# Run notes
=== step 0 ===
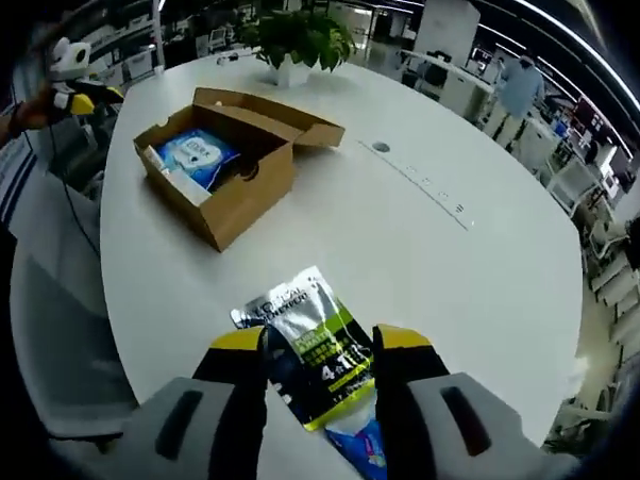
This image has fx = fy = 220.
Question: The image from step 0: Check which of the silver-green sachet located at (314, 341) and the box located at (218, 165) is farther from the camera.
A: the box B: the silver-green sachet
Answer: A: the box

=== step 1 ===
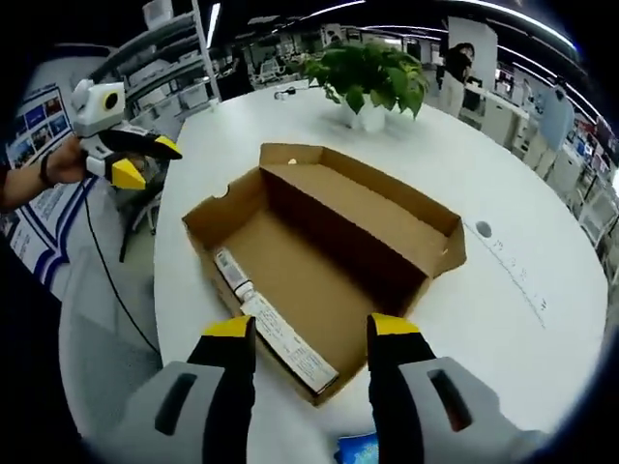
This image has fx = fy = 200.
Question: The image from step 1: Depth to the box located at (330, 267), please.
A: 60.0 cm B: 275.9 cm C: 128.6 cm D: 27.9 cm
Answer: D: 27.9 cm

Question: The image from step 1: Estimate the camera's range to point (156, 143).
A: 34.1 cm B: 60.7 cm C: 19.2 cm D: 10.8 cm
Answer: C: 19.2 cm

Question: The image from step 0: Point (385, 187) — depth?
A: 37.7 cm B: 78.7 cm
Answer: A: 37.7 cm

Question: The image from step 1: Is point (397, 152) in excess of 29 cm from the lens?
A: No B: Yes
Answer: B: Yes

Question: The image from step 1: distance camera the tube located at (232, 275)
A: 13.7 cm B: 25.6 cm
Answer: B: 25.6 cm

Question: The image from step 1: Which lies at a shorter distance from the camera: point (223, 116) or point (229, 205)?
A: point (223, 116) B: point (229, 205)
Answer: B: point (229, 205)

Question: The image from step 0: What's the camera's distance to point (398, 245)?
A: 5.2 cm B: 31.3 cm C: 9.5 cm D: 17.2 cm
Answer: B: 31.3 cm

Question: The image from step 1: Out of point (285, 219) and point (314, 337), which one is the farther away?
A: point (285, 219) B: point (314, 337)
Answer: A: point (285, 219)

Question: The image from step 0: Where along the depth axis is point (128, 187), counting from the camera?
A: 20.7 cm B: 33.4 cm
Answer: B: 33.4 cm

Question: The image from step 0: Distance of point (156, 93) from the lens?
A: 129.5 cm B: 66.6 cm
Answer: B: 66.6 cm

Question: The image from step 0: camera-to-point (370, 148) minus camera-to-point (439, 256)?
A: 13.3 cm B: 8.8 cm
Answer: A: 13.3 cm

